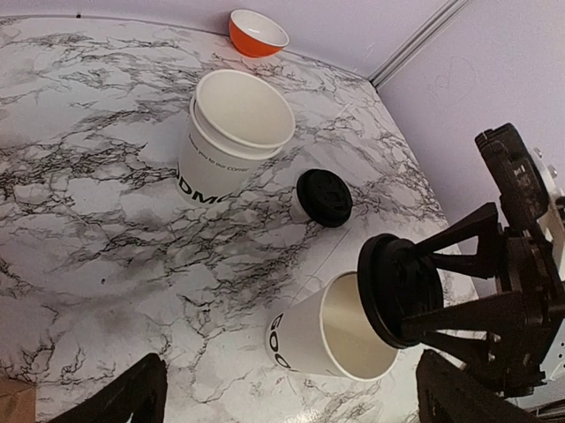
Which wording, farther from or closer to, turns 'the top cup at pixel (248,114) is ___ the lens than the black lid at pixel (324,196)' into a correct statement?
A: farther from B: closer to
B

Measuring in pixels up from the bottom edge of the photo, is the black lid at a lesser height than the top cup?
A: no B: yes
B

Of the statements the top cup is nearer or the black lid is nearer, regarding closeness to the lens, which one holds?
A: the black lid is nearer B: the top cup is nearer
B

